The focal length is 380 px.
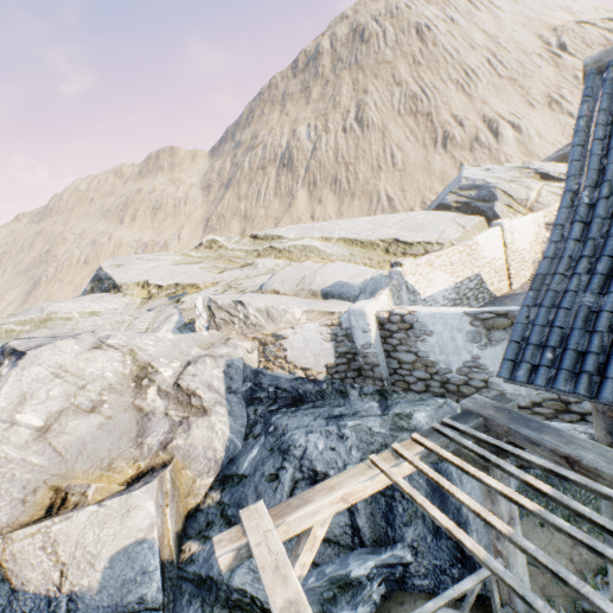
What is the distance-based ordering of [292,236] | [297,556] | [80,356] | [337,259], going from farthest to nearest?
1. [292,236]
2. [337,259]
3. [80,356]
4. [297,556]

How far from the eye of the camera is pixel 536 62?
5855 cm

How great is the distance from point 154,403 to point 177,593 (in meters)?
3.66

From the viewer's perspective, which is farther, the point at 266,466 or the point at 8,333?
the point at 8,333

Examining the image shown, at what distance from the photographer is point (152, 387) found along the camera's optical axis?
8324 mm

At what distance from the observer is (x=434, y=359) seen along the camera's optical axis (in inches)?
346

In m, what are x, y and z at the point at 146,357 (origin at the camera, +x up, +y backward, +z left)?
(-1.21, -8.74, 3.78)

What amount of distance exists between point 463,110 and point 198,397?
6099cm

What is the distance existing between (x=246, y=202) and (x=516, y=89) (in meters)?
43.5

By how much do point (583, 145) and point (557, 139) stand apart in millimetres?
54305

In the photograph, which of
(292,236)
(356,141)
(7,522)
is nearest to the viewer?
(7,522)

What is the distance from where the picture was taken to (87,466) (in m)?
6.89

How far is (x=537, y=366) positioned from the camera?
152 inches

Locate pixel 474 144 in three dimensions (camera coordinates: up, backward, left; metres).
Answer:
(20.76, -50.64, -21.51)

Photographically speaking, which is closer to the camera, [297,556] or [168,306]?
[297,556]

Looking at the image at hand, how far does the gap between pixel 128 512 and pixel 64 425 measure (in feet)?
8.08

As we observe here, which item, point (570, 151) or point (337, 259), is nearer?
point (570, 151)

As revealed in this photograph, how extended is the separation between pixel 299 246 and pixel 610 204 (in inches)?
645

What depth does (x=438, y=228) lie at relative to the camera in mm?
21310

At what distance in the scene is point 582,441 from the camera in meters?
3.41

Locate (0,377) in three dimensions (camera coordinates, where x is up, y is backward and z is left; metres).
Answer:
(-1.49, -7.63, 6.40)

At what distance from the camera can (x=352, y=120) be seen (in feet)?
209

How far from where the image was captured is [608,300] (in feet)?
11.8
